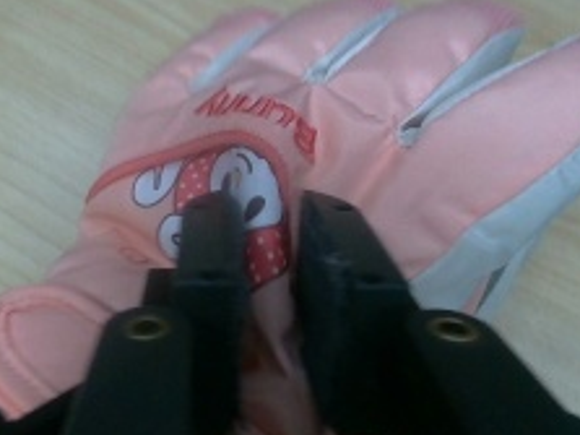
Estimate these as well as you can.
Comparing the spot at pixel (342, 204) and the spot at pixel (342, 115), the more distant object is the spot at pixel (342, 115).
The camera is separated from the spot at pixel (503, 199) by 12 cm.
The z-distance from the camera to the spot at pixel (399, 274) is 8 cm.
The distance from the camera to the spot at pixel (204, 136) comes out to 13 cm.
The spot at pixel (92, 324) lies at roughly 11 cm from the camera.
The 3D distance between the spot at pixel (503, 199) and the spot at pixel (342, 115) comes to 4 cm.
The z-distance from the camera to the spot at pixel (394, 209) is 13 cm.
